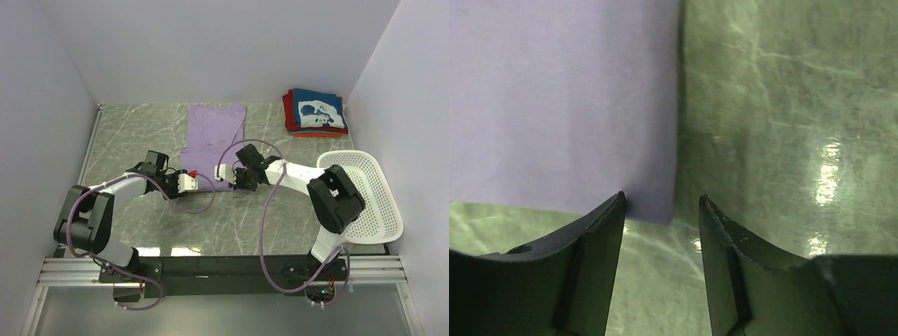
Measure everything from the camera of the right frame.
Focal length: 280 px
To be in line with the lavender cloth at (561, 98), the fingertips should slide 2.5 inches to the left.
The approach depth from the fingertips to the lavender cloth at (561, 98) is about 2.4 inches.
